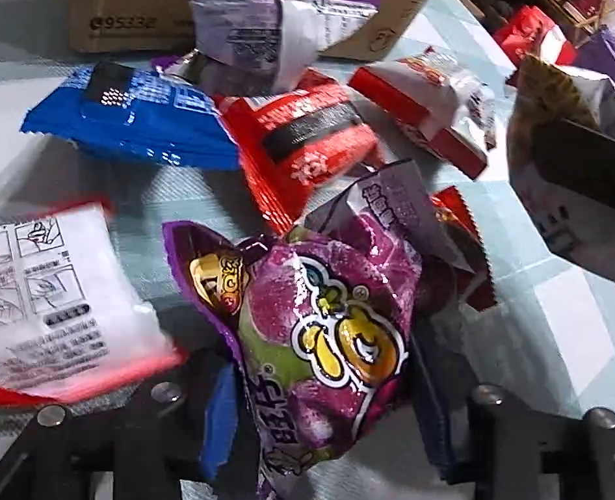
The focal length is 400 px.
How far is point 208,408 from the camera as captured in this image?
7.8 cm

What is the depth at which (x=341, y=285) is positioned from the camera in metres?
0.103

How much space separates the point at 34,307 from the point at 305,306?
0.080m

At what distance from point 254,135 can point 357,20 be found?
0.264 feet

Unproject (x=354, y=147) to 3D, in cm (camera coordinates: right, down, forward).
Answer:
(2.4, -5.3, 20.2)

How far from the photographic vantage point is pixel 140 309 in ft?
0.379

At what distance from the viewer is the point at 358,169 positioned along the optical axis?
21.0 cm

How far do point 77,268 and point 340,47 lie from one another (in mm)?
242

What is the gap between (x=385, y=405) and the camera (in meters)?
0.098

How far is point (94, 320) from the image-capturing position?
4.13 inches

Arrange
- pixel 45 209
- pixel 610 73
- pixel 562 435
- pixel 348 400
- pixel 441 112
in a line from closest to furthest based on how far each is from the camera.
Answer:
pixel 562 435 → pixel 348 400 → pixel 45 209 → pixel 441 112 → pixel 610 73

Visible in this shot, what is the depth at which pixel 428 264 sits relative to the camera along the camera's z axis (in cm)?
11.6

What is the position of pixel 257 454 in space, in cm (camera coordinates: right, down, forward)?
(-2.0, 7.9, 14.0)

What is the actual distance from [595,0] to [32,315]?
214.3cm

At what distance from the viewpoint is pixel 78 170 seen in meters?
0.162

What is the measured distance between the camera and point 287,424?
9.9 centimetres

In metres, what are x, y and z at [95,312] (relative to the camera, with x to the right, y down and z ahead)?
(-0.062, 0.019, 0.106)

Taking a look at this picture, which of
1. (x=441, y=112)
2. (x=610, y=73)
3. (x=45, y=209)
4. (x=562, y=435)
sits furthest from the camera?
(x=610, y=73)

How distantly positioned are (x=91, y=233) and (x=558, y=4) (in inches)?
82.36

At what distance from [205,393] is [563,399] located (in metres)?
0.250

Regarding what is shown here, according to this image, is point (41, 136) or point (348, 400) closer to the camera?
point (348, 400)

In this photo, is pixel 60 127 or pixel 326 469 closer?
pixel 60 127

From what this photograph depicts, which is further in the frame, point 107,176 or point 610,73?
point 610,73
